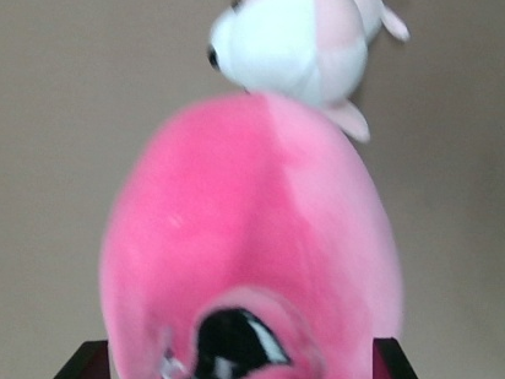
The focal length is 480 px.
<question>What forward advance puts the fingertips level with the toy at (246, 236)?</question>
<answer>In the pointing direction, the distance still to close between the jaws and the toy is 0.2 inches.</answer>
<question>Left or right: which way must the jaws travel to line up with the pale pink-and-white puppy plush?</question>
<answer>To grasp the pale pink-and-white puppy plush, the jaws have to slide right.</answer>
<question>Along the approach direction, how far is the pale pink-and-white puppy plush past the fingertips?</question>
<answer>Ignoring sideways offset, the pale pink-and-white puppy plush is ahead of the fingertips along the approach axis by 6.5 inches.</answer>
<question>If the end effector should aim straight at the toy, what in-plane move is needed?</question>
<answer>To center the toy on the tool axis, the gripper moves 0.1 inches to the right and 1.5 inches up.</answer>
